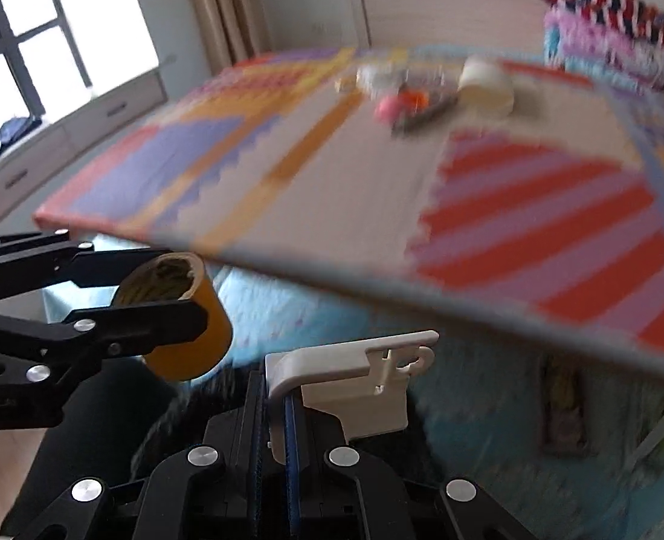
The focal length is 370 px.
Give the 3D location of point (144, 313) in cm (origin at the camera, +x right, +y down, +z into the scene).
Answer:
(-6.7, 1.5, 12.1)

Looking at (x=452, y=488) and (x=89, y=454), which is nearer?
(x=452, y=488)

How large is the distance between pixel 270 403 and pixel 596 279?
174mm

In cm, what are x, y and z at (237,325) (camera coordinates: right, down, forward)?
(-13.7, 8.0, 52.2)

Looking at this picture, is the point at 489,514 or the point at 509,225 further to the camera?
the point at 509,225

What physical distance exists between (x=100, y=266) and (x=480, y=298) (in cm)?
18.0

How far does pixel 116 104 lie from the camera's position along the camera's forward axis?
1331 millimetres

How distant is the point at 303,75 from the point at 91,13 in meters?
1.96

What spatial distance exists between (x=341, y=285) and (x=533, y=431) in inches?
12.80

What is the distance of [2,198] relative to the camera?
3.157 ft

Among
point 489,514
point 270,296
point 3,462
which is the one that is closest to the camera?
point 489,514

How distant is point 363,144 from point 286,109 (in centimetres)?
13.7

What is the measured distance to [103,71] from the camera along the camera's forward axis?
166.4cm

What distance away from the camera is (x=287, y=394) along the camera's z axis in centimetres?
10.5

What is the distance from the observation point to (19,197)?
1027 millimetres

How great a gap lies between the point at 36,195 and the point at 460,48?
83.54 inches

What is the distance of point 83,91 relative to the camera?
163.3 centimetres

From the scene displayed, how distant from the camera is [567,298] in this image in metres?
0.16

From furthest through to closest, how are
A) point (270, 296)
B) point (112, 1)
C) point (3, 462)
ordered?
point (112, 1) > point (3, 462) > point (270, 296)

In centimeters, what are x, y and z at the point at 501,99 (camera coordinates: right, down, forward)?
(16.2, -15.9, 29.5)

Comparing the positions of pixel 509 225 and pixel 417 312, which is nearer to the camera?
pixel 417 312

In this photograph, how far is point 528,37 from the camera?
56.58 inches

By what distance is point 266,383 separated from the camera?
4.22 inches
